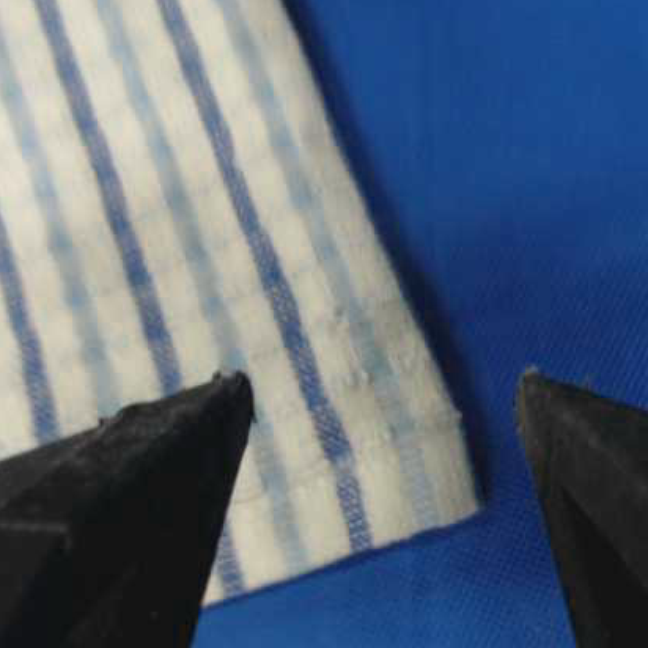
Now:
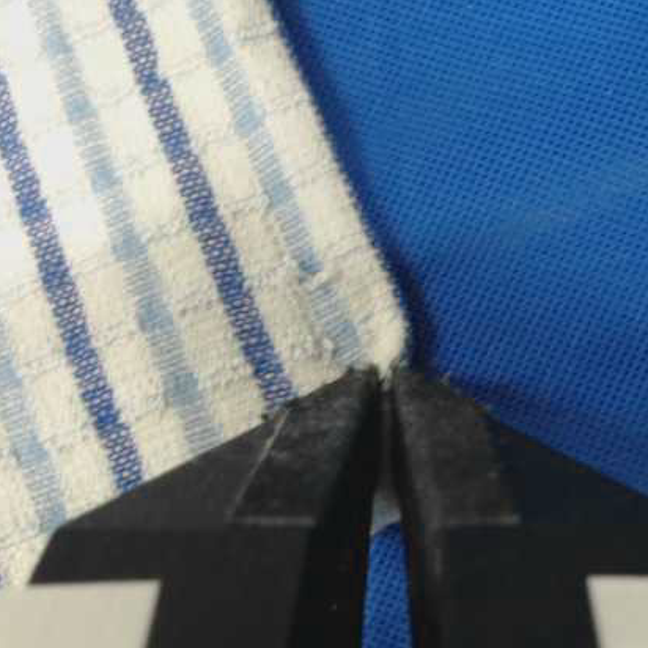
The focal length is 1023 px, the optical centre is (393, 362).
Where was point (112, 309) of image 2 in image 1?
[191, 351]
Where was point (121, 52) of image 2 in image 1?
[200, 147]
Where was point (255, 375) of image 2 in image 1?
[309, 408]
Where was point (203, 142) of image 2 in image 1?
[266, 217]
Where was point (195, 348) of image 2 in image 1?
[259, 382]
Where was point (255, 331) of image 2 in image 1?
[309, 369]
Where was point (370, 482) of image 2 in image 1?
on the gripper
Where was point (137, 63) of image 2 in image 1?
[213, 155]
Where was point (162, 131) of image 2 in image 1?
[233, 209]
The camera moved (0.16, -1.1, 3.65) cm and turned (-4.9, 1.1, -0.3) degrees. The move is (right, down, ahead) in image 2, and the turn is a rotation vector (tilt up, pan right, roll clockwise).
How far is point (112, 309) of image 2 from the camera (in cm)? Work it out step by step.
In image 1: (191, 351)
Lens distortion: small
Corrected for the turn = (191, 351) rotated by (4.9, -1.1, 0.3) degrees = (170, 262)
Parallax in x = 170 - 112 = 58 px
Pixels from centre = 170 - 393 = -223 px
Depth = (focal length * move right - pixels from centre * move ahead) / parallax = (1023 * 0.16 - (-223) * 3.65) / 58 = (163.68 - (-813.95)) / 58 = 977.63 / 58 = 16.9 cm
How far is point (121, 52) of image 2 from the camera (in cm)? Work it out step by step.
In image 1: (200, 147)
Lens distortion: small
Corrected for the turn = (200, 147) rotated by (4.9, -1.1, 0.3) degrees = (176, 52)
Parallax in x = 176 - 121 = 55 px
Pixels from centre = 176 - 393 = -217 px
Depth = (focal length * move right - pixels from centre * move ahead) / parallax = (1023 * 0.16 - (-217) * 3.65) / 55 = (163.68 - (-792.05)) / 55 = 955.73 / 55 = 17.4 cm
